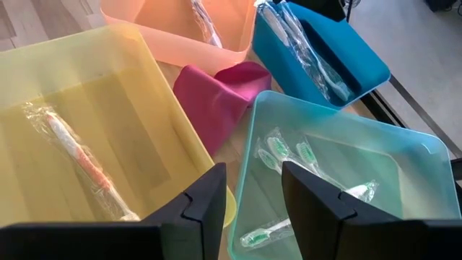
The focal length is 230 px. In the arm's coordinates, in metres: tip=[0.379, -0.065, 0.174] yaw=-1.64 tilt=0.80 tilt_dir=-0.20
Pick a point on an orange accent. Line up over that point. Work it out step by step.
Orange accent: at (79, 156)
Spot straight below the gripper: (223, 210)
Error right in the image ≈ -0.163 m
Error up in the image ≈ 0.051 m
Image right, in the arm's axes = (cos(yaw), sin(yaw)) = (cos(-1.64), sin(-1.64)) = (-0.069, -0.998)
Image up, in the arm's axes = (-sin(yaw), cos(yaw)) = (0.998, -0.069)
Move = error right * image right + error up * image up = -0.163 * (-0.069, -0.998) + 0.051 * (0.998, -0.069) = (0.062, 0.159) m
New position = tip + move = (0.379, -0.065) + (0.062, 0.159) = (0.441, 0.094) m
Length of the move = sqrt(0.062^2 + 0.159^2) = 0.171 m
Lined up to begin with (within 0.02 m)? 0.171 >= 0.02, so no
